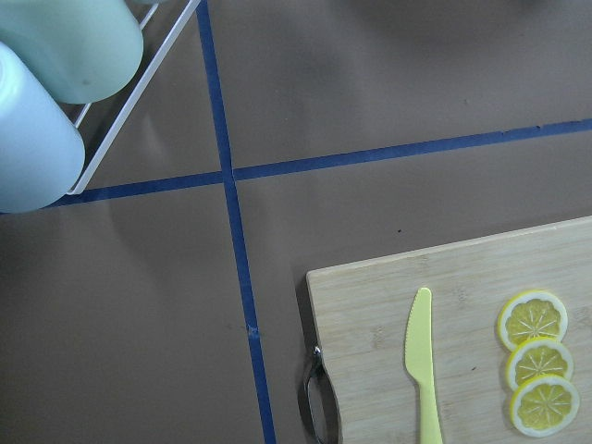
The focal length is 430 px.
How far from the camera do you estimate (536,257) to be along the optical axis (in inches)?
14.20

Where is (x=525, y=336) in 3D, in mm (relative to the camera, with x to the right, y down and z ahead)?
(194, 95, 364)

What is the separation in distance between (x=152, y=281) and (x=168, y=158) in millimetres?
104

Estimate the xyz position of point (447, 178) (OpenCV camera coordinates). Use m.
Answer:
(0.128, -0.040, 0.367)

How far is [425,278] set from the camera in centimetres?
35.9

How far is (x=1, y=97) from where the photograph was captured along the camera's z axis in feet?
0.65

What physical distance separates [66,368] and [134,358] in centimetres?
5.8

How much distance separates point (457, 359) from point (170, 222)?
0.27 metres

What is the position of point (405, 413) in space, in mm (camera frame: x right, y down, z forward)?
(93, 161, 366)

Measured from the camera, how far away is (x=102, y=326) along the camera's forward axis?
36.4 cm

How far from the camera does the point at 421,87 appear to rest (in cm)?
36.1

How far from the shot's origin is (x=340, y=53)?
14.07 inches

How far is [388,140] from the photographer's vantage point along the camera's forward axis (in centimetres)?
36.3

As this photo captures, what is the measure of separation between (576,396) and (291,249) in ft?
0.91

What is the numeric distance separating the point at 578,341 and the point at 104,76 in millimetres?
419

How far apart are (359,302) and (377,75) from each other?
0.19 metres

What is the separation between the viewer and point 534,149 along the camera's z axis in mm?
368

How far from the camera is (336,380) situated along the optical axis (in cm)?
36.3
